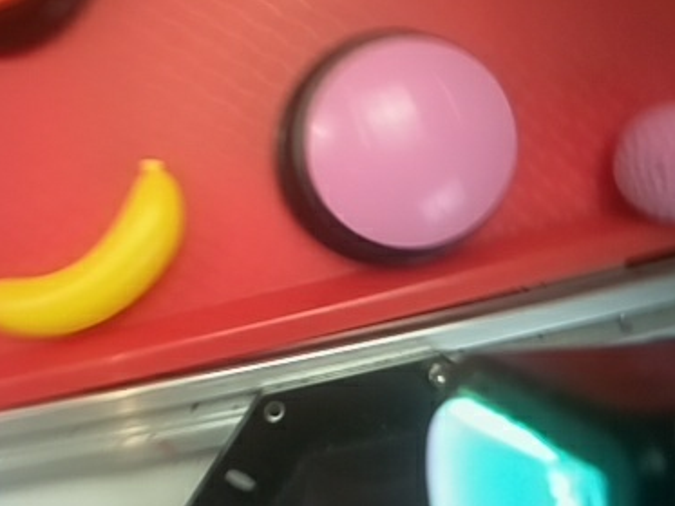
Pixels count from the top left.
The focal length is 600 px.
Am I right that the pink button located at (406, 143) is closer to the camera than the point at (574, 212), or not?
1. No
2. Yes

2

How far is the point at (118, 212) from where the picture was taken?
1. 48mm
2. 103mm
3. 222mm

3

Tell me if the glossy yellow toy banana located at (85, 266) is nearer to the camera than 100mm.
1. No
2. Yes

1

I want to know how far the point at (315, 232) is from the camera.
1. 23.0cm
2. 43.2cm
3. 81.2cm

1

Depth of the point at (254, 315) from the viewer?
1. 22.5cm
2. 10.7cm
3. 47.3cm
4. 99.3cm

1

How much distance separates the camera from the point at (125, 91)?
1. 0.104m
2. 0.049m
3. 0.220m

3

